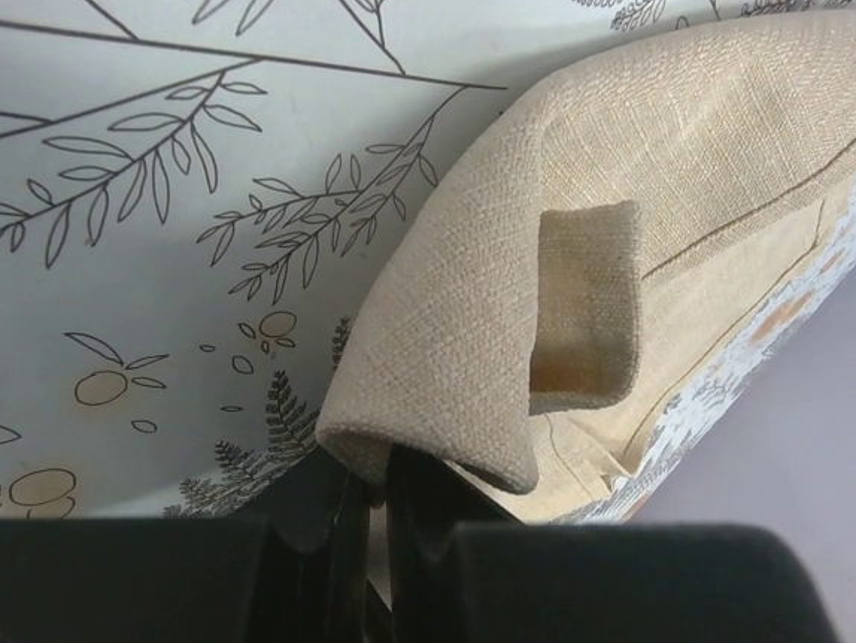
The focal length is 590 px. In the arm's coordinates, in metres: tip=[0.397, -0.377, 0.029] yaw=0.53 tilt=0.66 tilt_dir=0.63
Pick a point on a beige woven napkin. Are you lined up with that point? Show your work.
Beige woven napkin: at (513, 325)
Going straight down, the gripper lands at: (363, 401)
Error right in the image ≈ 0.007 m
Error up in the image ≈ 0.053 m
Image right, in the arm's axes = (cos(yaw), sin(yaw)) = (cos(0.53), sin(0.53)) = (0.863, 0.506)
Image up, in the arm's axes = (-sin(yaw), cos(yaw)) = (-0.506, 0.863)
Move = error right × image right + error up × image up = 0.007 × (0.863, 0.506) + 0.053 × (-0.506, 0.863) = (-0.021, 0.049) m
Target = tip + move = (0.397, -0.377) + (-0.021, 0.049) = (0.376, -0.328) m
Distance to move = √((-0.021)² + 0.049²) = 0.053 m
Lined up (within 0.02 m)? 0.053 ≥ 0.02, so no
